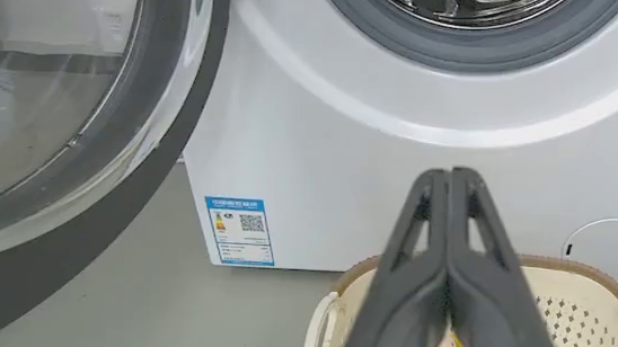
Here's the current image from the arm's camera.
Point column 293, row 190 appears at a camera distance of 66 cm.
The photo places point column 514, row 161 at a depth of 56 cm.
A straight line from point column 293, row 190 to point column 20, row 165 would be 30 cm long.
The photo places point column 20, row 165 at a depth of 41 cm.
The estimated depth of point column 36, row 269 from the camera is 44 cm.
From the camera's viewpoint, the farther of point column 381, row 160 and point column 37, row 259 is point column 381, row 160.
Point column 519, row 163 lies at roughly 56 cm from the camera.
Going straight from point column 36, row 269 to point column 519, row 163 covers 43 cm.
